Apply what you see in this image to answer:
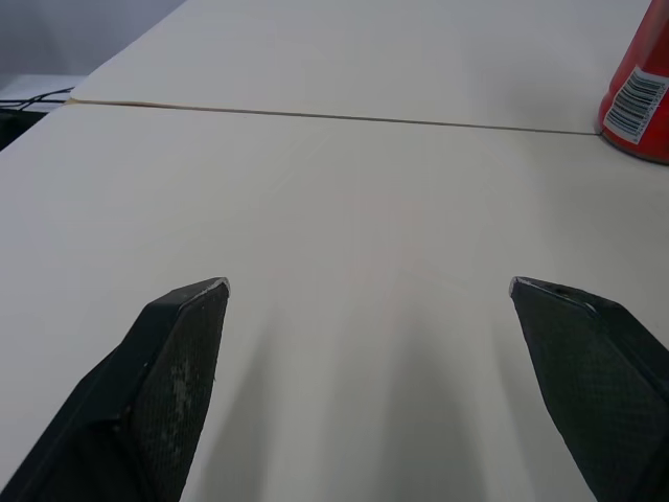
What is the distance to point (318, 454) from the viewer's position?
11.5 centimetres

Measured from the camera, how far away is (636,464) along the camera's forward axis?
0.06 metres

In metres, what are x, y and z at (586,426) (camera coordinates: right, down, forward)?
(0.045, 0.031, 0.072)

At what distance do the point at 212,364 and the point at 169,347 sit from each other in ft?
0.08

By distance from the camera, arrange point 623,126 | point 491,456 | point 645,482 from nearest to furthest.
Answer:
point 645,482 → point 491,456 → point 623,126

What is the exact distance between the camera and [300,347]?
0.14 m

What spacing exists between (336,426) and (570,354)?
7.0 centimetres

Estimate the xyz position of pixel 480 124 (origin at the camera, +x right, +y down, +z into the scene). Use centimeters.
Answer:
(8.5, -7.5, 24.2)

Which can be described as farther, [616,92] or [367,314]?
[616,92]

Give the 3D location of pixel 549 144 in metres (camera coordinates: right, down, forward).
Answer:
(0.119, -0.060, 0.228)

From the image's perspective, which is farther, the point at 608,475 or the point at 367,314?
the point at 367,314

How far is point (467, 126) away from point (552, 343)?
18.6 cm

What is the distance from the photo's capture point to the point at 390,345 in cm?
13.9

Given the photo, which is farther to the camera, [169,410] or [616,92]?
[616,92]

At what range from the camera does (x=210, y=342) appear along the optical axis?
0.09m

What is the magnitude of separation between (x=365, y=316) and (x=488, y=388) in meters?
0.05

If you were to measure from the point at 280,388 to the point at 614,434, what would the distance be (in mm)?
90

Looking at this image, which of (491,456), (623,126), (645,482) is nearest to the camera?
(645,482)

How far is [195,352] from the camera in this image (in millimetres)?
78

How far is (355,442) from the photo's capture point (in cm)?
11.7

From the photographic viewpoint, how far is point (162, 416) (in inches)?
2.53

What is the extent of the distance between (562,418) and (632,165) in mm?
192

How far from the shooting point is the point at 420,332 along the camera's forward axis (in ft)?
0.47
